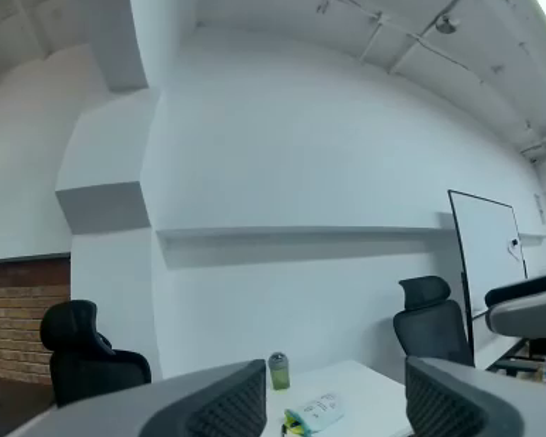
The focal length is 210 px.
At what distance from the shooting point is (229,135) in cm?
113.1

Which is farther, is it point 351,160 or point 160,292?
point 351,160

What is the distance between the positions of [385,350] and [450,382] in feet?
4.39

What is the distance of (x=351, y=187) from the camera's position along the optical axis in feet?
3.74

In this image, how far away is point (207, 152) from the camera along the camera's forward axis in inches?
42.50

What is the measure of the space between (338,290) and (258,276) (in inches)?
17.61

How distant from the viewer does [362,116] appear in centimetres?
136.7

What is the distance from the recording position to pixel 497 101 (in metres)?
1.54

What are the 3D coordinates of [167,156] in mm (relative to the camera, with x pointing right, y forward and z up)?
(-510, 1042, 302)

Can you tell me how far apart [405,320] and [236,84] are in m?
1.60

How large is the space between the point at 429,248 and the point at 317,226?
0.95m

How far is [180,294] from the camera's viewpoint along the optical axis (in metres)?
0.99

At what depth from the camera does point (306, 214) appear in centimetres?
103.9

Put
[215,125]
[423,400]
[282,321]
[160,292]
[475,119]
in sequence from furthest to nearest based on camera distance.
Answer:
[475,119] > [215,125] > [282,321] > [160,292] > [423,400]

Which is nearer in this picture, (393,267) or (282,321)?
(282,321)

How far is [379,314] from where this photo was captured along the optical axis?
106.9 cm

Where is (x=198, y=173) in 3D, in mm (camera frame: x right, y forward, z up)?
(-348, 1035, 213)

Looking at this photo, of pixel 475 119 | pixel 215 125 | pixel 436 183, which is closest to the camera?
pixel 215 125

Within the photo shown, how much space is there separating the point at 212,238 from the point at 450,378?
1119 millimetres

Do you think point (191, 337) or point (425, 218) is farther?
point (425, 218)

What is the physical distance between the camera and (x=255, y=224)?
38.87 inches

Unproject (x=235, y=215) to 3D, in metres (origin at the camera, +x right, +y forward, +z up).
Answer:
(-0.167, 0.989, 0.014)

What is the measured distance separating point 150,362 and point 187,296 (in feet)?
1.12
